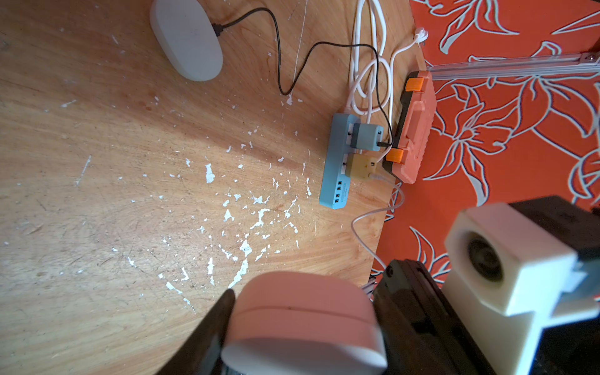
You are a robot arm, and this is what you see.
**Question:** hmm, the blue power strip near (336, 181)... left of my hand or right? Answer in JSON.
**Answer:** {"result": "right"}

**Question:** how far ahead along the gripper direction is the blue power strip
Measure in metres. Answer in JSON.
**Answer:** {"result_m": 0.264}

